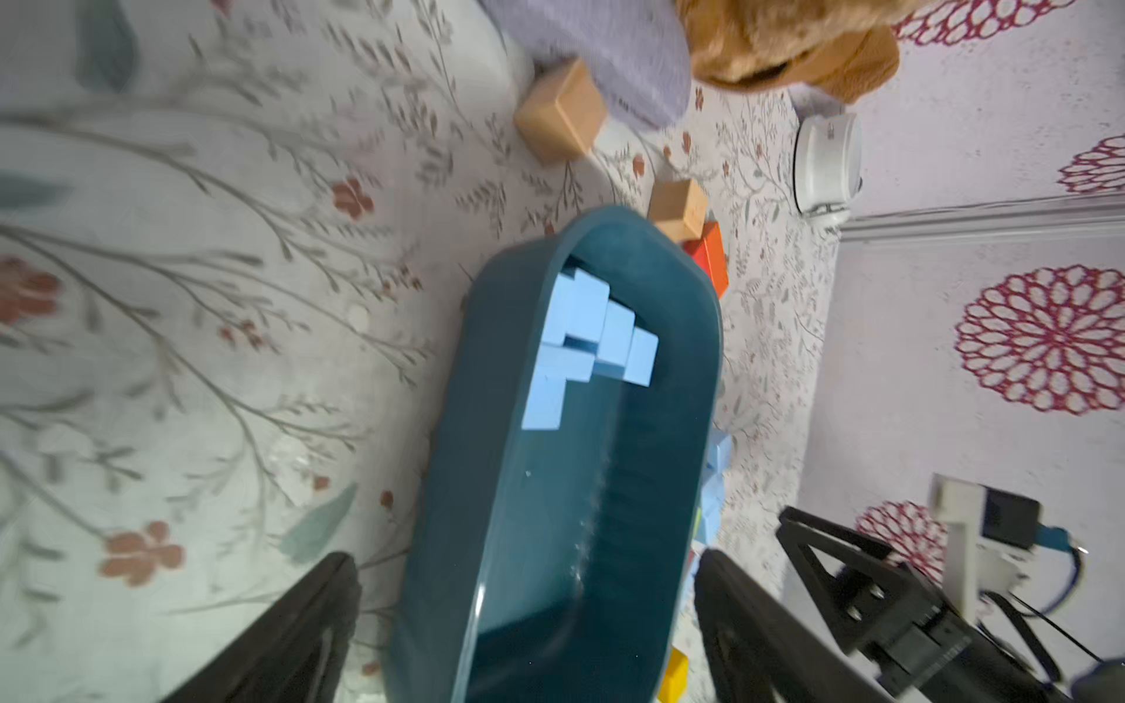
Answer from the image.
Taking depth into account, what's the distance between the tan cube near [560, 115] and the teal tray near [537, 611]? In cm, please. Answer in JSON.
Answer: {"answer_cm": 25.0}
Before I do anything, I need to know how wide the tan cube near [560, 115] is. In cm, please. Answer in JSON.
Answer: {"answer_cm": 4.1}
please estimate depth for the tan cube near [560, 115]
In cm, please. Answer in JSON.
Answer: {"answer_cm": 18.2}
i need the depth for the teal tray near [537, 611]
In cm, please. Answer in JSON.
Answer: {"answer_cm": 23.0}
